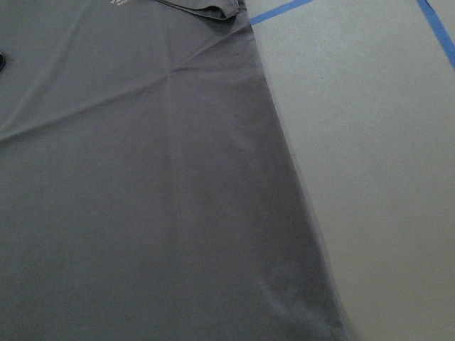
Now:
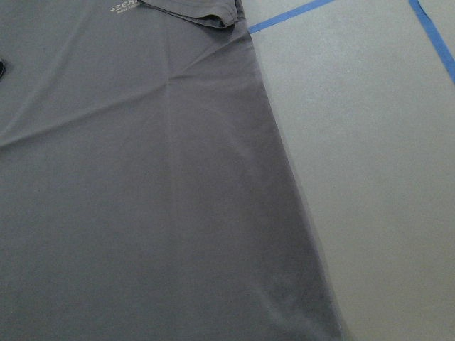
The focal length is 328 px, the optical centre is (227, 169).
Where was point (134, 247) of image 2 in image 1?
[136, 240]
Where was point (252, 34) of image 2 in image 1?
[253, 25]
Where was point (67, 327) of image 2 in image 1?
[70, 319]
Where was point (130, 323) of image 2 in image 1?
[132, 315]
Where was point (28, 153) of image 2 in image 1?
[29, 147]
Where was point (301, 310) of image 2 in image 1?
[302, 301]
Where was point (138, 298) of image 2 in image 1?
[140, 290]
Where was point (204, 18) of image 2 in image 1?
[205, 9]
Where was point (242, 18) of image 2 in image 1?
[243, 9]
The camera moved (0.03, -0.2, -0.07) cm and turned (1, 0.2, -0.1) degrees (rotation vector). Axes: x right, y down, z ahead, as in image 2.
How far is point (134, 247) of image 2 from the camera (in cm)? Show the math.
Match in image 1: (136, 240)
Lens distortion: small
Without the rotation = (136, 240) rotated by (-1, -0.2, 0.1) degrees = (134, 246)
Shift in y = 246 - 247 = -1 px, too small to triangulate
Depth by eye ≈ 34.2 cm
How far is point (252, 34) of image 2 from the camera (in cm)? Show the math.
Match in image 1: (253, 25)
Lens distortion: small
Without the rotation = (253, 25) rotated by (-1, -0.2, 0.1) degrees = (252, 32)
Shift in y = 32 - 34 = -2 px, too small to triangulate
Depth by eye ≈ 38.2 cm
